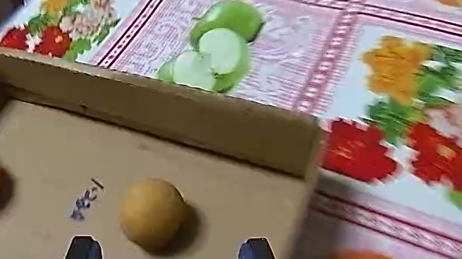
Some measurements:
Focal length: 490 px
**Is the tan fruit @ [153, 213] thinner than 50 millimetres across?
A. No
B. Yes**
B

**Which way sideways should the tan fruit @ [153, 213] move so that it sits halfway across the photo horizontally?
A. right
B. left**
A

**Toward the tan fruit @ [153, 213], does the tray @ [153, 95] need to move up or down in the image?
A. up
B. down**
B

